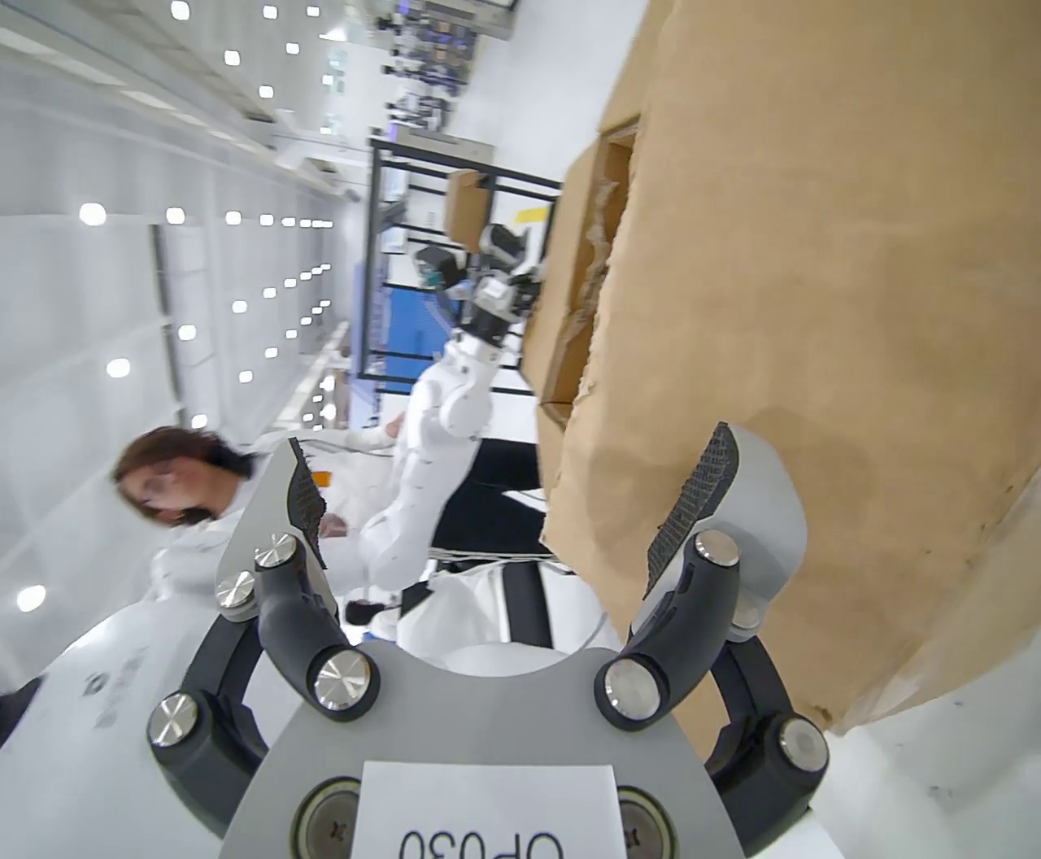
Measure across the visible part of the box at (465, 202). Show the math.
Real size ≈ 23.4 cm
Edge pixels: (462, 244), (469, 170)
Apparent size = √((469 - 462)² + (244 - 170)²) = 74 px
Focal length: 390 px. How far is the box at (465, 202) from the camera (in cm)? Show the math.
Depth = focal length × real size / apparent size = 390 × 23.4 / 74 = 123.3 cm
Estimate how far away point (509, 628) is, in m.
1.41
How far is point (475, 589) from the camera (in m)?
1.59
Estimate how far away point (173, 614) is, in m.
0.41
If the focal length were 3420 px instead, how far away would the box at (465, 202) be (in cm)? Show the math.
Depth = focal length × real size / apparent size = 3420 × 23.4 / 74 = 1081.5 cm
